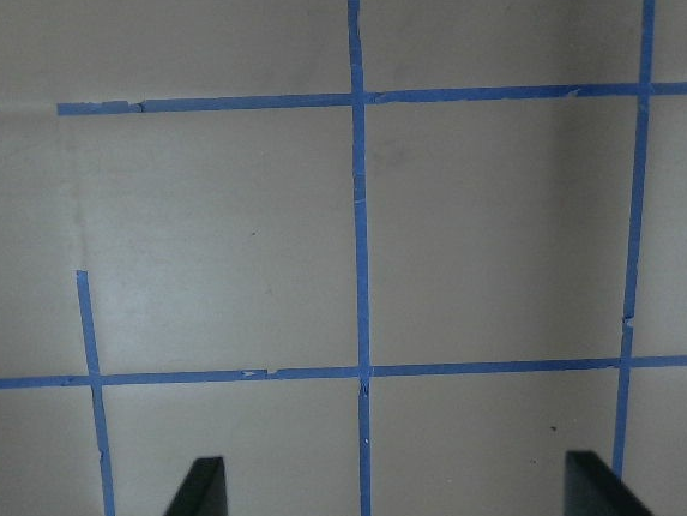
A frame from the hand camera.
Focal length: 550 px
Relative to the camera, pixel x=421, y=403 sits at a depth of five hundred eight millimetres.
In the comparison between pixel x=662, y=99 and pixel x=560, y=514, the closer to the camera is pixel x=662, y=99.
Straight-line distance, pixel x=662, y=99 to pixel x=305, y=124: two hundred ninety-seven millimetres.
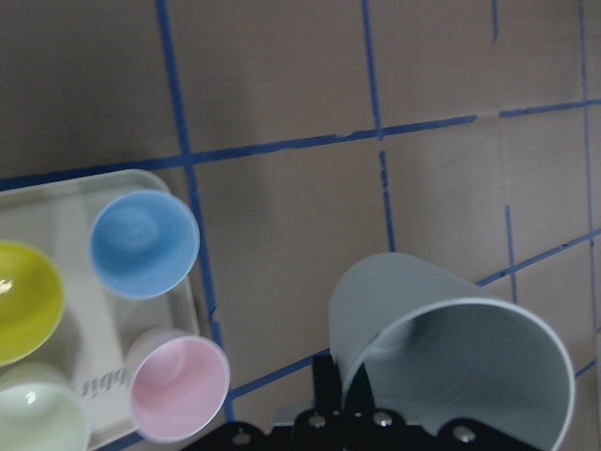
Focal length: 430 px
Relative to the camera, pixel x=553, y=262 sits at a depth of seven hundred seventy-six millimetres.
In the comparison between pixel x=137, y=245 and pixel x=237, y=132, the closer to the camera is pixel x=137, y=245.
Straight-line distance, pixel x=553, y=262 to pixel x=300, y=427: eight hundred two millimetres.
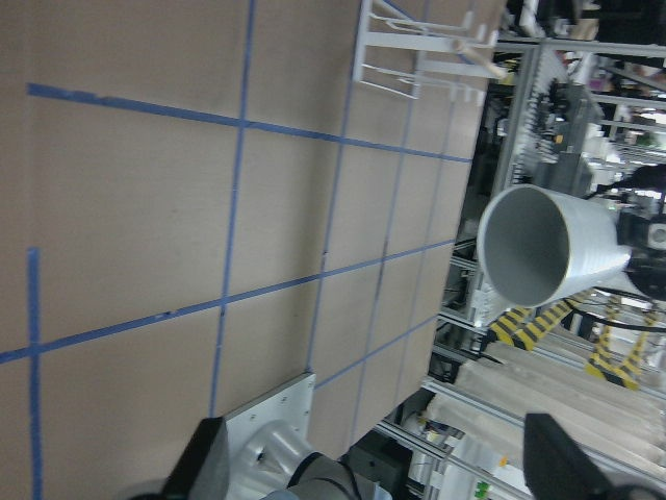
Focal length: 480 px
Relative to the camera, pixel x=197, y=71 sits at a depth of four hundred eighty millimetres.
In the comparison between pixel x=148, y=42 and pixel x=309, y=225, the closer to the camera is pixel x=148, y=42.
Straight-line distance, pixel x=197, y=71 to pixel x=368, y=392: seven hundred forty millimetres.
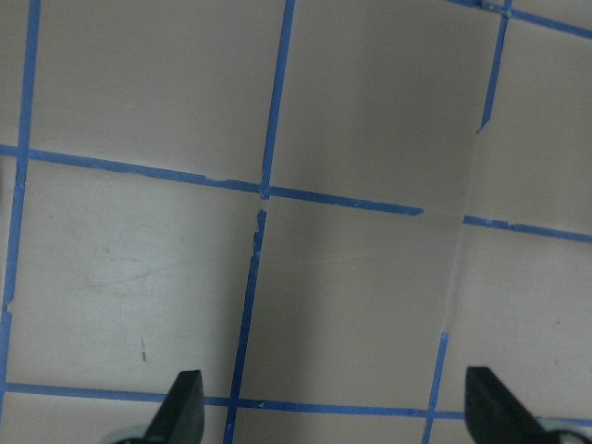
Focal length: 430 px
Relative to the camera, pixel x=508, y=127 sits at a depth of five hundred two millimetres.
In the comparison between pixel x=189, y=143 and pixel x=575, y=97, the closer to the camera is pixel x=189, y=143.
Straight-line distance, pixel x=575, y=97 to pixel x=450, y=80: one hundred sixty-six millimetres.
